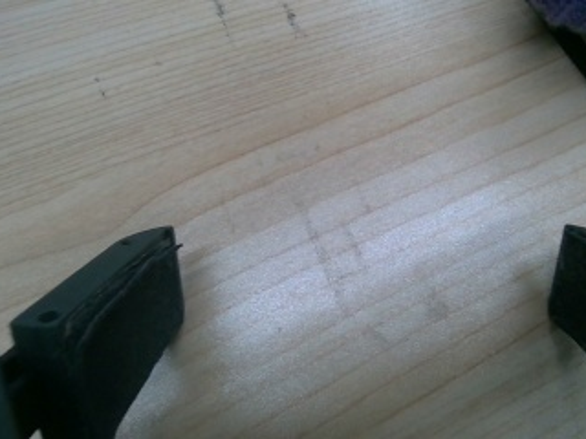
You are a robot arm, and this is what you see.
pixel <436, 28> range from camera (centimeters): 13
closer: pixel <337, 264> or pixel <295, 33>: pixel <337, 264>
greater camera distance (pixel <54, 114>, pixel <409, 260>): pixel <54, 114>
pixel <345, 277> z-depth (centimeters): 10
